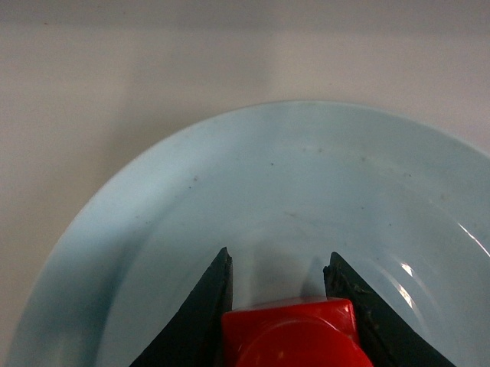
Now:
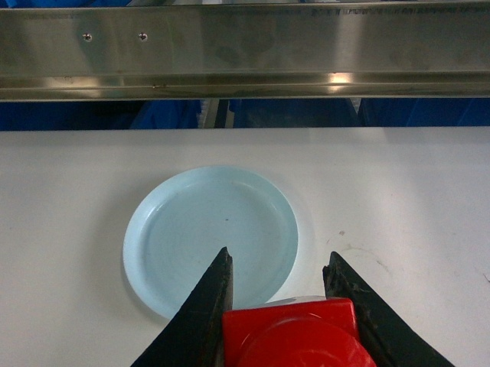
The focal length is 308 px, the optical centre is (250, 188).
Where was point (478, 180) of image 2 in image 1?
out of view
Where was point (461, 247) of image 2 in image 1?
out of view
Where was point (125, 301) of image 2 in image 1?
out of view
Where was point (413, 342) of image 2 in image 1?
on the gripper
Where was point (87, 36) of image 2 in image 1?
out of view
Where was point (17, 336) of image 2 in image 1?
out of view
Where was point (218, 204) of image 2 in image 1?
[307, 189]
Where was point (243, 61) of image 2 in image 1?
out of view
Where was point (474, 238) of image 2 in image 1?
out of view
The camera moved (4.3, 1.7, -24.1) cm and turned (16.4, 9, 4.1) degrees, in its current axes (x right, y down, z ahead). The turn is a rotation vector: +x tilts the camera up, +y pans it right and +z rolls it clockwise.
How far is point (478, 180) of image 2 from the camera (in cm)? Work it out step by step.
Match in image 1: out of view, so can't triangulate
Estimated depth ≈ 39.3 cm
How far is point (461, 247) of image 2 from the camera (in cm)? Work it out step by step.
Match in image 1: out of view, so can't triangulate
Estimated depth ≈ 33.5 cm
